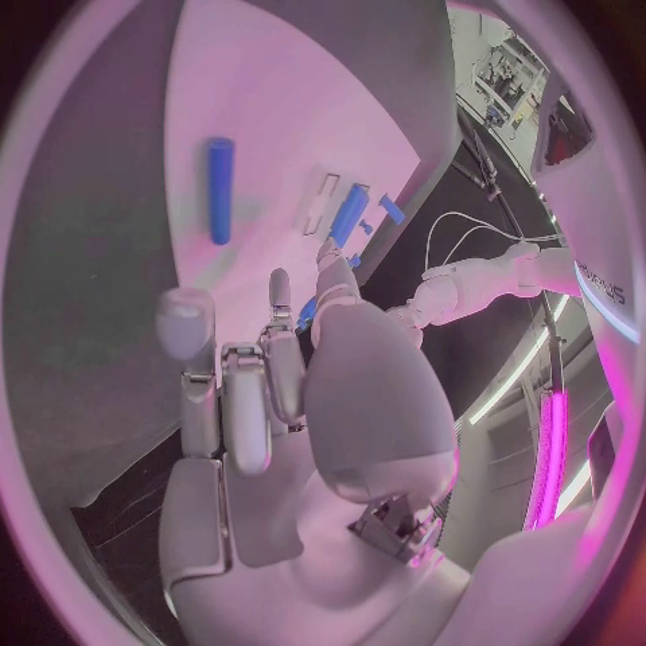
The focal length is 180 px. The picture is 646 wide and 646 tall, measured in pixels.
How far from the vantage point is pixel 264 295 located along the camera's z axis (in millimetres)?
215

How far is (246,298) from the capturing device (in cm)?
18.9

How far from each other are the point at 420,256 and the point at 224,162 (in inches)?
33.09

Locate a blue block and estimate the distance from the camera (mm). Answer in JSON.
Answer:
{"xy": [347, 213], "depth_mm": 168}

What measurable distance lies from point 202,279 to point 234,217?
0.151ft

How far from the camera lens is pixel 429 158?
28.7 cm

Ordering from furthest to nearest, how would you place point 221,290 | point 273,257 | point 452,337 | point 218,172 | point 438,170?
point 452,337, point 438,170, point 273,257, point 221,290, point 218,172

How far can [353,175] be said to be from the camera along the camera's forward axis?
167 mm

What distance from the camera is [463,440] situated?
1457mm

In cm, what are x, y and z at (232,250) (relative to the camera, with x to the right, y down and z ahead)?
(-6.5, -4.4, 12.7)

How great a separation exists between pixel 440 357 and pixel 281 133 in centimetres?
114.7

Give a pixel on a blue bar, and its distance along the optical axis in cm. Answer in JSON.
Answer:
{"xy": [220, 189], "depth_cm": 7.3}

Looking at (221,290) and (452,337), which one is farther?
(452,337)

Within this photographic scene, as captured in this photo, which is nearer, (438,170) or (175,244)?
(175,244)

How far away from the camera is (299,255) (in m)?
0.209

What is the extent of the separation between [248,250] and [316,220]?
0.068 metres

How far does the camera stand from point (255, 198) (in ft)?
0.359

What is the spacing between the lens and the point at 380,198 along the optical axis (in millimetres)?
255

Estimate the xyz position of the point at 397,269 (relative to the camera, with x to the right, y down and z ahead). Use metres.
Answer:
(0.384, -0.200, 0.798)
